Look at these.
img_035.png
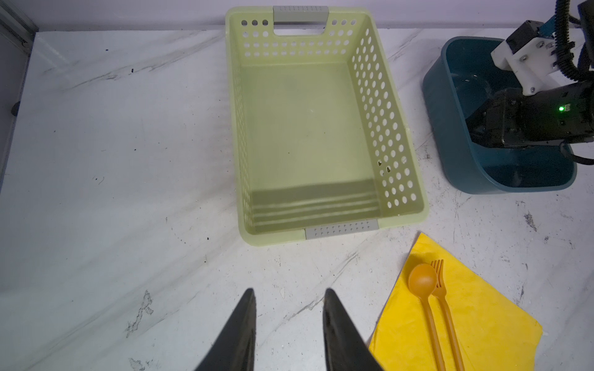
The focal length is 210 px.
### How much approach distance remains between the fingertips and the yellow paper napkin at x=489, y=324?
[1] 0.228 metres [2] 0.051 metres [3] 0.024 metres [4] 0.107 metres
4

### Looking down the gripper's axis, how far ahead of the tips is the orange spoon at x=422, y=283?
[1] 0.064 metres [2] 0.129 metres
2

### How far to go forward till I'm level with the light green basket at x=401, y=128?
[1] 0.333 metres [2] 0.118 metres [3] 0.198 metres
3

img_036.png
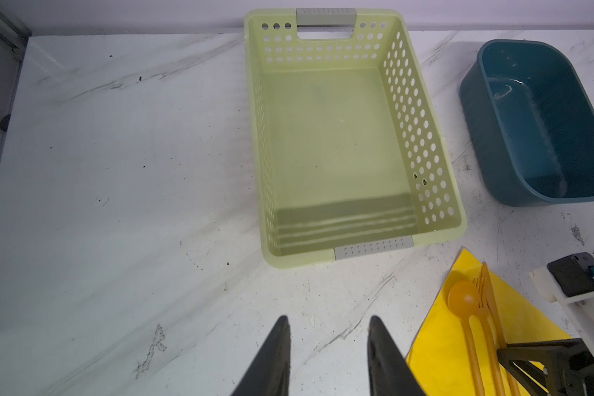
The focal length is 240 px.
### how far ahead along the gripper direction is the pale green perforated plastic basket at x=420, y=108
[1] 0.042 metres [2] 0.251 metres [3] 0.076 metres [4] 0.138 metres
2

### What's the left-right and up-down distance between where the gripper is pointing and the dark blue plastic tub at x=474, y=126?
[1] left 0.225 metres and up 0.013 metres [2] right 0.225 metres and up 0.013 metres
2

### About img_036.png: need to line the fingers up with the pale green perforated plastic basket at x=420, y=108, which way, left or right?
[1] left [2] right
2

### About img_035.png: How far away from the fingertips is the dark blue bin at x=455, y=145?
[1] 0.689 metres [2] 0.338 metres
2

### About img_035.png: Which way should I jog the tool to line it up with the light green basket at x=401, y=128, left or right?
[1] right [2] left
1

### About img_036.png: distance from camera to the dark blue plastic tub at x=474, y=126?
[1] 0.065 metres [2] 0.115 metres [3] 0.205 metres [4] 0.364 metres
4

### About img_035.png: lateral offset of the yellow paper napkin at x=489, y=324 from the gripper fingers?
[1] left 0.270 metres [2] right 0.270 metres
2

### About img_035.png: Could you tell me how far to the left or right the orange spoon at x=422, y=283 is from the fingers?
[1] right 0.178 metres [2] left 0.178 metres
1

